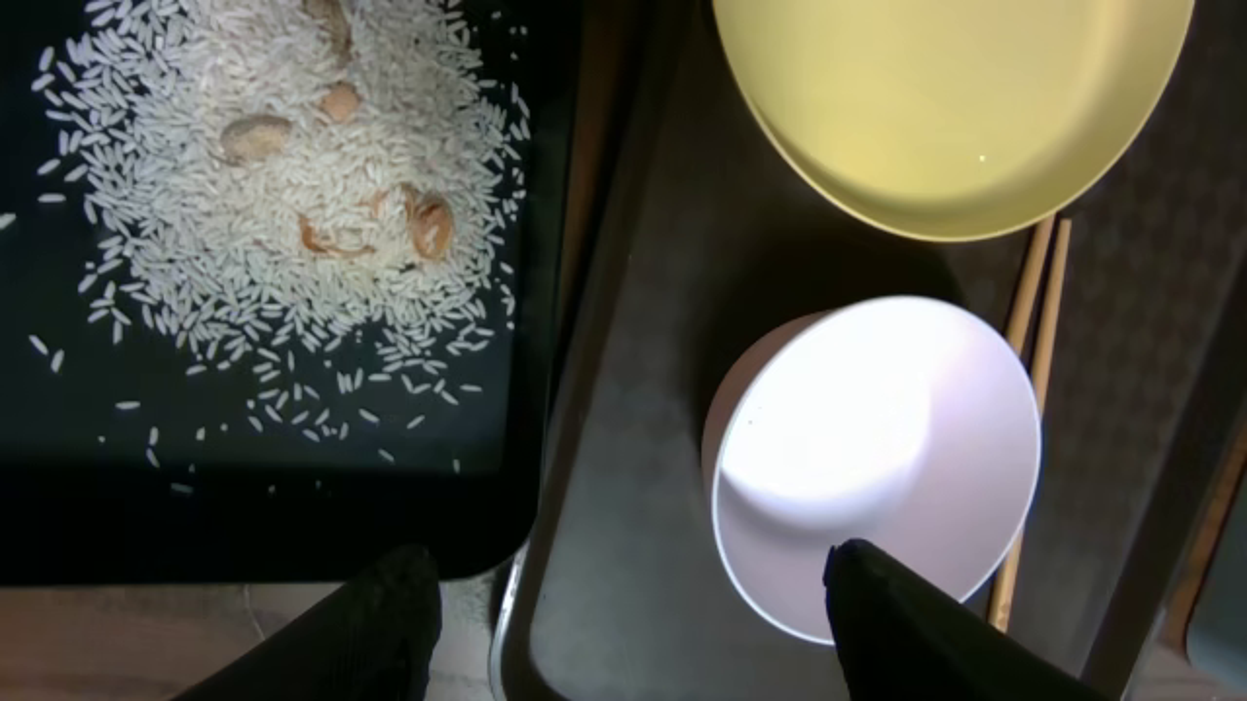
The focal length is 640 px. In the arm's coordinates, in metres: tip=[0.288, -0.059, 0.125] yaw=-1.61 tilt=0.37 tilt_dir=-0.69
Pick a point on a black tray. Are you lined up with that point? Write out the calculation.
Black tray: pixel (301, 507)
Spot straight below the gripper: (547, 405)
Offset right in the picture ~ -0.080 m
Offset up in the picture ~ -0.036 m
Picture right, in the arm's axes = (cos(yaw), sin(yaw)) = (cos(-1.61), sin(-1.61)) = (-0.039, -0.999)
Picture up, in the arm's axes = (-sin(yaw), cos(yaw)) = (0.999, -0.039)
Move = offset right * picture right + offset up * picture up = -0.080 * (-0.039, -0.999) + (-0.036) * (0.999, -0.039) = (-0.033, 0.081) m
New position = tip + move = (0.288, -0.059) + (-0.033, 0.081) = (0.255, 0.022) m
Distance to move = sqrt((-0.033)**2 + 0.081**2) = 0.087 m
Lined up (within 0.02 m)? 0.087 >= 0.02, so no
